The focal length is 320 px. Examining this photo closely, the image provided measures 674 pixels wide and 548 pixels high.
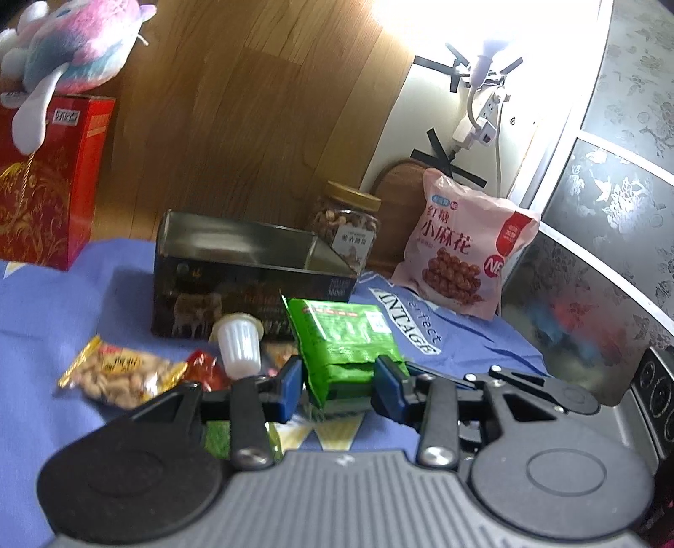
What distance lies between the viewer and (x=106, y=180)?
0.33 meters

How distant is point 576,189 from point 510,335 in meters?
0.40

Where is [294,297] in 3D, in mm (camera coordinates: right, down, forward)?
(-48, 7, 299)

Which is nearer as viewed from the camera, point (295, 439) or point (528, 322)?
point (295, 439)

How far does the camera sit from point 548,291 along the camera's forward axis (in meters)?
0.64

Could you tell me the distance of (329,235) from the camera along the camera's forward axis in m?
0.44

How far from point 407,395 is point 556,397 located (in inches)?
5.20

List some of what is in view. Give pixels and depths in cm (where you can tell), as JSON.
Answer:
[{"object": "plush toy", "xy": [72, 42]}, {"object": "red wrapper", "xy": [209, 373], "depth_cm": 23.1}, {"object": "pink bag", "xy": [464, 253], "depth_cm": 51.7}, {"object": "open black tin", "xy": [202, 295], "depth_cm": 25.2}, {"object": "blue cloth", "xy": [42, 295]}, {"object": "red gift box", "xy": [46, 181]}]

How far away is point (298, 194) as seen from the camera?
18.94 inches

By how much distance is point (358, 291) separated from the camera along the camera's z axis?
0.50 metres

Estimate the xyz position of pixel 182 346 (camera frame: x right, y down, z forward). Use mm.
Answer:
(-147, 51, 255)

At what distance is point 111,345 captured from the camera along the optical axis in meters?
0.21

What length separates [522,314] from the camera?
70.1 cm

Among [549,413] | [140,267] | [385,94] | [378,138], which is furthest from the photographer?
[378,138]

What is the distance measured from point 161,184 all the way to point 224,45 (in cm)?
21.3

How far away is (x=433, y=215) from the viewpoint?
0.53 m

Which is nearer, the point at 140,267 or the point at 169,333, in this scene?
the point at 169,333

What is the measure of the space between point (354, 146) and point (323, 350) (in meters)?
0.41
